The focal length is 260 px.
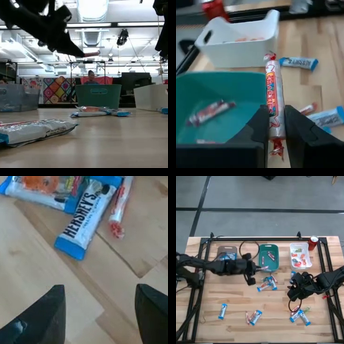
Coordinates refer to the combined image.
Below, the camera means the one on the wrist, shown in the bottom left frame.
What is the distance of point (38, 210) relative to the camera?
0.28 m

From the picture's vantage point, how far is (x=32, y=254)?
26.6 cm

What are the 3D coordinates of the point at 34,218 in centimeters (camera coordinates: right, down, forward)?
(-5.3, -4.5, 27.7)

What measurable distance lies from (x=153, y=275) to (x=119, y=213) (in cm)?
6.8

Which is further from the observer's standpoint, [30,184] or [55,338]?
[30,184]

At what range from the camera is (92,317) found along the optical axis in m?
0.24

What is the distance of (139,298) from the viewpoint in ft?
0.34

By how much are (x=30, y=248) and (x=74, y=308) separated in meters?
0.08

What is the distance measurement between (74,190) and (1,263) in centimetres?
10.6

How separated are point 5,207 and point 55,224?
62mm

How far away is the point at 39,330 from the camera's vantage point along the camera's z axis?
2.65 inches

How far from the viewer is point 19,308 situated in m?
0.25

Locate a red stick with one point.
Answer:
(119, 199)

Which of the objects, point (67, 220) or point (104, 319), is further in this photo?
point (67, 220)

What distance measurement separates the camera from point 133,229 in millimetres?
257

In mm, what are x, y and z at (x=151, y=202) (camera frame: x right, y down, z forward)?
(68, -59, 262)

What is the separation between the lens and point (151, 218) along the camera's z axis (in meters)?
0.26

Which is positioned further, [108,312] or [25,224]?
[25,224]
